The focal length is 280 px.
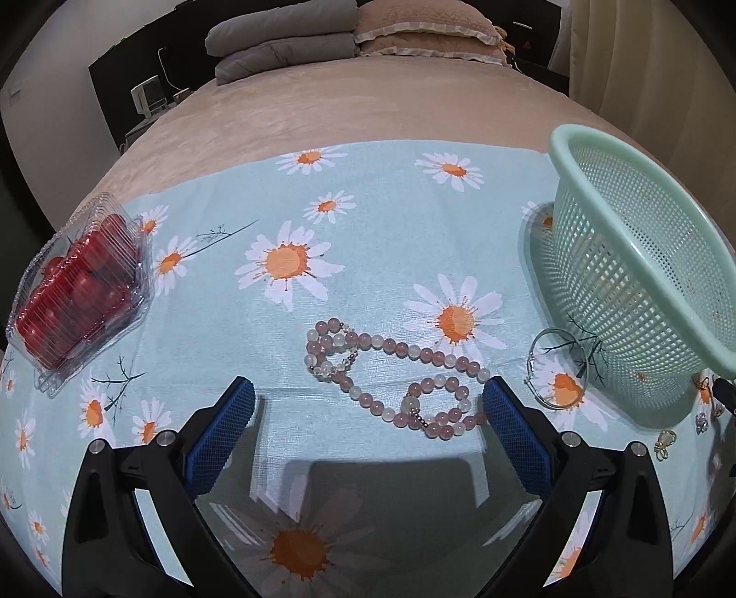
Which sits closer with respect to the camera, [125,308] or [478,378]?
[478,378]

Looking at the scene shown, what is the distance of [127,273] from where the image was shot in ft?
0.498

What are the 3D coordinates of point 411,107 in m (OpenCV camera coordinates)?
(0.063, -0.270, 0.331)

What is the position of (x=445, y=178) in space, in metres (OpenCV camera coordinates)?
(0.064, -0.098, 0.210)

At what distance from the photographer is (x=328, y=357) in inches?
5.25

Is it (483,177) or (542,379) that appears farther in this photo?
(483,177)

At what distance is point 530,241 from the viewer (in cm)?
17.2

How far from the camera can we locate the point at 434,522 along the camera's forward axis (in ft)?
0.285

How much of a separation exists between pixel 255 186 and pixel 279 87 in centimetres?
50.7

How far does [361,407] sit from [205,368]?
8.6 cm

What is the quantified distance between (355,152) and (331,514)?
0.884 feet

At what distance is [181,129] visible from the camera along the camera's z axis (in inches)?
17.26

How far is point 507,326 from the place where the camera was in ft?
0.454

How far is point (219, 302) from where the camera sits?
0.155m

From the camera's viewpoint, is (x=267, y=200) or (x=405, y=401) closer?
(x=405, y=401)

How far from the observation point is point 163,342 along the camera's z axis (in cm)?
14.3

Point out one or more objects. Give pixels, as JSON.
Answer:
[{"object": "pink bead necklace", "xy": [391, 377]}, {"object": "green mesh basket", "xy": [635, 258]}, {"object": "thin silver bangle", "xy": [557, 368]}]

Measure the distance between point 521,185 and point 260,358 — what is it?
0.242 meters
